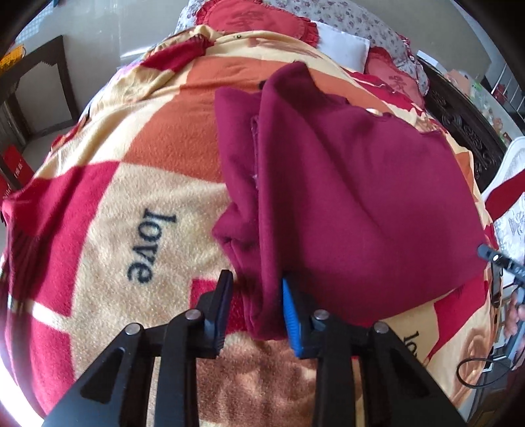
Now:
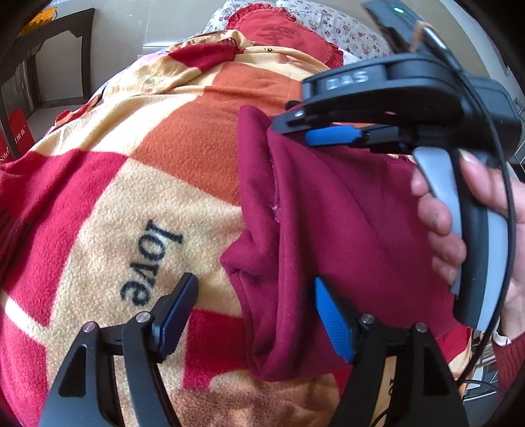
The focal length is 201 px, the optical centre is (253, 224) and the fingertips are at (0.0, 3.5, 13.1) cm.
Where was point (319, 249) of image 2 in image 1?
[299, 207]
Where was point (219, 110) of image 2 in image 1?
[195, 103]
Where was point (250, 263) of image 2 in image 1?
[235, 229]
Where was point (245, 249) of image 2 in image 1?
[232, 219]
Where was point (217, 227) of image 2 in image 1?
[204, 204]
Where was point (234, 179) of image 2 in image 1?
[216, 161]
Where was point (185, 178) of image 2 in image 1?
[172, 169]
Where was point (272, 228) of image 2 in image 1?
[253, 196]
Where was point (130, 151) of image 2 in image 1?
[121, 157]
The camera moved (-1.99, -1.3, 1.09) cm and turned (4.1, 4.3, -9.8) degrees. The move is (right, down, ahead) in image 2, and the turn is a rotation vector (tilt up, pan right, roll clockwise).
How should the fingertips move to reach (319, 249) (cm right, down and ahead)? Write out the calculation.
Match in image 1: (299, 207)
Lens distortion: small
Corrected for the turn = (299, 207) rotated by (-4.1, -4.3, 9.8) degrees = (284, 228)
Disparity in x = 284 - 319 = -35 px
Pixels from centre = 284 - 253 = 31 px
Depth = (focal length * move right - pixels from centre * move ahead) / disparity = (201 * (-1.99) - 31 * 1.09) / (-35) = (-399.99 - 33.79) / (-35) = -433.78 / (-35) = 12.4 cm
Right of the camera = (x - centre x) * depth / focal length = (319 - 253) * 12.4 / 201 = 4.1 cm
Down from the camera = (y - centre y) * depth / focal length = (249 - 224) * 12.4 / 201 = 1.5 cm
Offset = (right, down, depth) - fingertips = (4.1, 1.5, 12.4) - (0.0, 3.5, 13.1) = (4.1, -2.0, -0.7) cm
Between the fingers? no
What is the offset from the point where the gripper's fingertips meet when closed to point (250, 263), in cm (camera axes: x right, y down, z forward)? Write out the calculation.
Match in image 1: (235, 229)
Lens distortion: small
Corrected for the turn = (235, 229) rotated by (-4.1, -4.3, 9.8) degrees = (218, 239)
Disparity in x = 218 - 250 = -32 px
Pixels from centre = 218 - 253 = -35 px
Depth = (focal length * move right - pixels from centre * move ahead) / disparity = (201 * (-1.99) - (-35) * 1.09) / (-32) = (-399.99 - (-38.15)) / (-32) = -361.84 / (-32) = 11.3 cm
Right of the camera = (x - centre x) * depth / focal length = (250 - 253) * 11.3 / 201 = -0.2 cm
Down from the camera = (y - centre y) * depth / focal length = (263 - 224) * 11.3 / 201 = 2.2 cm
Offset = (right, down, depth) - fingertips = (-0.2, 2.2, 11.3) - (0.0, 3.5, 13.1) = (-0.2, -1.3, -1.8) cm
Between the fingers? maybe
